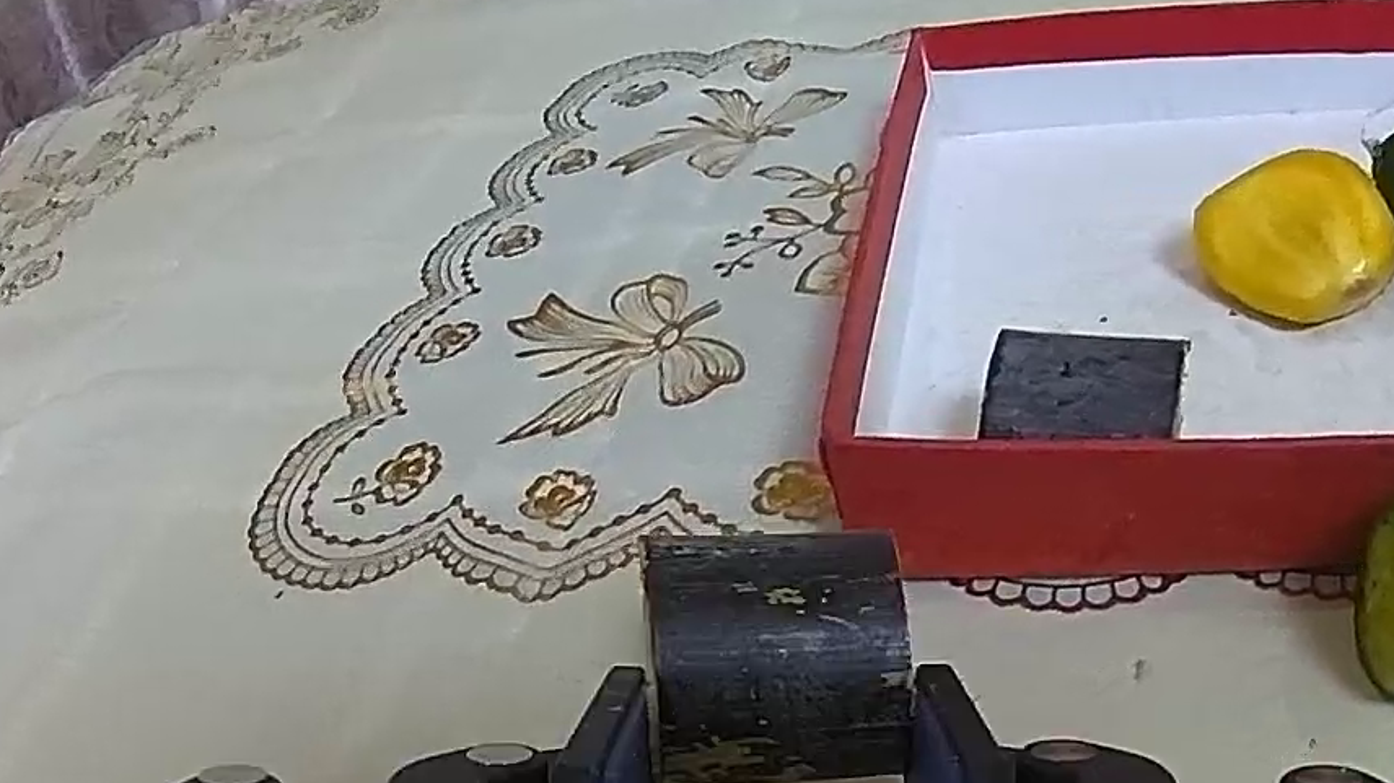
the dark block @ (1047, 383) measured length	33 millimeters
depth at the dark block @ (1047, 383)	203 millimeters
farthest of the yellow fruit @ (1300, 243) and the red box	the yellow fruit
